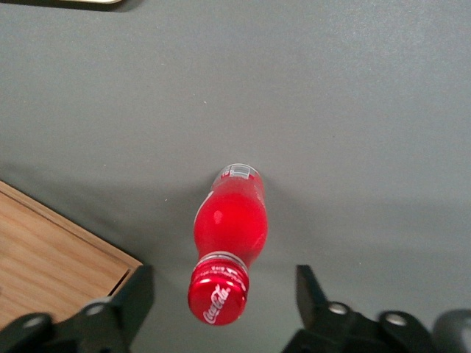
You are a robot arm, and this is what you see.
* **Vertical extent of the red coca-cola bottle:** 0.18 metres
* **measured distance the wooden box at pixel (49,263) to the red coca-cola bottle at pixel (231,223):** 0.18 metres
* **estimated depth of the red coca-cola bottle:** 0.17 metres
